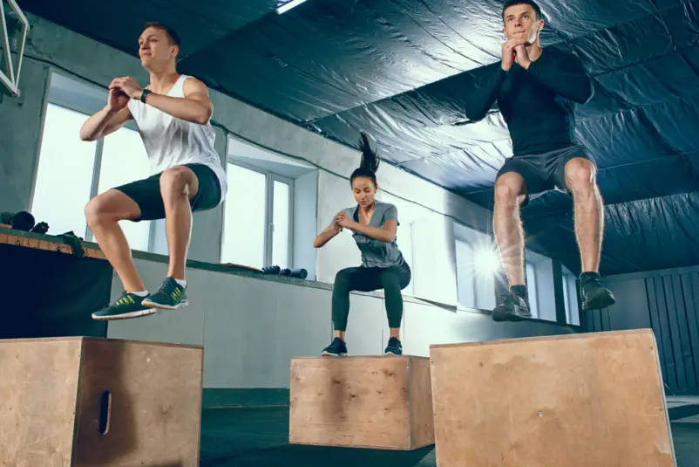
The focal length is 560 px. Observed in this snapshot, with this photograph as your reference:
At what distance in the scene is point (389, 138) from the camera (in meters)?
6.74

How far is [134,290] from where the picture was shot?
193cm

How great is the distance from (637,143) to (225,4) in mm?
4976

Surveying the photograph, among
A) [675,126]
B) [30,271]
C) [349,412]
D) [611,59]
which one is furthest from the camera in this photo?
[675,126]

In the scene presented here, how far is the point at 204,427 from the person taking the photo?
3.68 meters

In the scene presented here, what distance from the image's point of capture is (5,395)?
1.94 meters

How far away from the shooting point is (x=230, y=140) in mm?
5711

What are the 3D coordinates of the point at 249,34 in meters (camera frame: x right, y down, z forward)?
(-0.86, -1.71, 4.68)

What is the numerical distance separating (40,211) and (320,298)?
289 cm

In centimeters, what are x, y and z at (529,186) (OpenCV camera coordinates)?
(71, -19, 222)

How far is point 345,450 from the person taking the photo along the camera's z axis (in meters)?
2.85

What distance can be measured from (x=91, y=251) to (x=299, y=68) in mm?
2500

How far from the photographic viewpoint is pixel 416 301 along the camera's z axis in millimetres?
7404

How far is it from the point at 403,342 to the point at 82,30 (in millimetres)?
4925

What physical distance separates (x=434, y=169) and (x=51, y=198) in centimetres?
506

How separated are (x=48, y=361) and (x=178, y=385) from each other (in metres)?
0.49

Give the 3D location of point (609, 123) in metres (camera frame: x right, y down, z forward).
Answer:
(2.85, -1.21, 6.16)

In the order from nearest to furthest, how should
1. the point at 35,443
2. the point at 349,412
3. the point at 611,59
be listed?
1. the point at 35,443
2. the point at 349,412
3. the point at 611,59

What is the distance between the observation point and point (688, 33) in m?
4.63

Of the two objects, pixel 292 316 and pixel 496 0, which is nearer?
pixel 496 0

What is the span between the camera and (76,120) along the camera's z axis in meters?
4.71

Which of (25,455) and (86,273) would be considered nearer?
(25,455)

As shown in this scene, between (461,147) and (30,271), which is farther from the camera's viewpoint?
(461,147)
